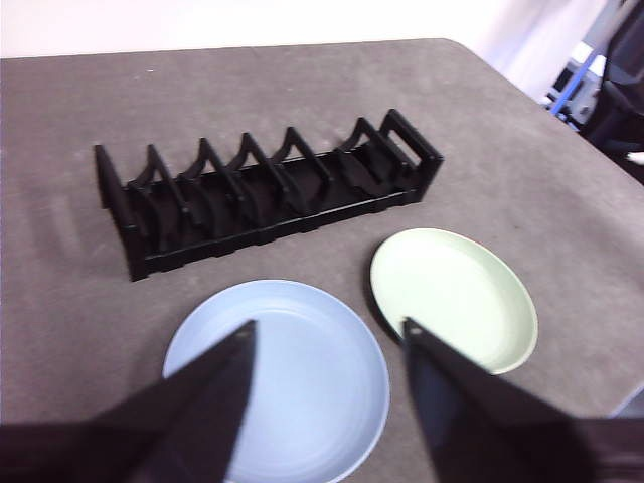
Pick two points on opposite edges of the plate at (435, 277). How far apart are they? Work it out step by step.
Real size ≈ 20.4 cm
Opposite edges: (372, 262), (537, 328)
Size in the image = √((537 - 372)² + (328 - 262)²) = 178 px
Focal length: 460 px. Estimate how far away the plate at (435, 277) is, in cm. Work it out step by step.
Depth = focal length · real size / size in the image = 460 · 20.4 / 178 = 52.7 cm
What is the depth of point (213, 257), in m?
0.499
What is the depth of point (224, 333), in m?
0.436
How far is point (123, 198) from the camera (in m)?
0.424
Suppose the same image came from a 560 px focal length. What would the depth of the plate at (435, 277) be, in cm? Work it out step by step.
Depth = focal length · real size / size in the image = 560 · 20.4 / 178 = 64.2 cm
